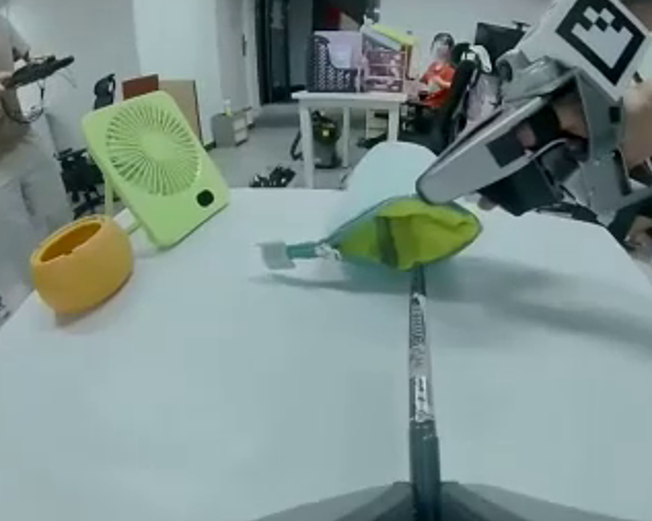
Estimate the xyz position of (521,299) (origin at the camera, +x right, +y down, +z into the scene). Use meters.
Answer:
(0.166, 0.028, 0.230)

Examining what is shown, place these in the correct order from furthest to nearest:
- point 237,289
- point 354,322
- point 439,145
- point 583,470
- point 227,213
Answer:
1. point 439,145
2. point 227,213
3. point 237,289
4. point 354,322
5. point 583,470

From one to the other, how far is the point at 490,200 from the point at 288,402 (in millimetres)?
226

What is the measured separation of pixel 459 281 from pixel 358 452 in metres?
0.176

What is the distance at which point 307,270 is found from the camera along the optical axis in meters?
0.283

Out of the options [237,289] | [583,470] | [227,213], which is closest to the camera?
[583,470]

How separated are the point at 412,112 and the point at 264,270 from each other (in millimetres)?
2281

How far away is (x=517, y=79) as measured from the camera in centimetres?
21.0

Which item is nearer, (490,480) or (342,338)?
(490,480)

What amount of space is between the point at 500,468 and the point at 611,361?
142 millimetres

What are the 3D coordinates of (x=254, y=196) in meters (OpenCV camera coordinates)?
(-0.097, -0.086, 0.443)

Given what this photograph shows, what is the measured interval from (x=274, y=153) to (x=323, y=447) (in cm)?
371.0

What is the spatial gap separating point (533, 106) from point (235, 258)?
0.282 metres

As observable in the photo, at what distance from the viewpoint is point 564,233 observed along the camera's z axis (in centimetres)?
33.4

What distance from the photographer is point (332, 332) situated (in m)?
0.217

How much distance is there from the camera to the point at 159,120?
363 mm

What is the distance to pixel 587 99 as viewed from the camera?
6.18 inches

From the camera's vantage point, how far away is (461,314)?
222mm

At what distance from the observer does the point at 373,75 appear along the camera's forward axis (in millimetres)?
1725

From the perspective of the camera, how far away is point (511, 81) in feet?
0.717

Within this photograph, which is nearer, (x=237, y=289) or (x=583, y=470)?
(x=583, y=470)

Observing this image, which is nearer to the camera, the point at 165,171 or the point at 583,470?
the point at 583,470

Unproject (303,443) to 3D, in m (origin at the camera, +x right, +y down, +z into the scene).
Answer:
(-0.016, 0.095, 0.149)
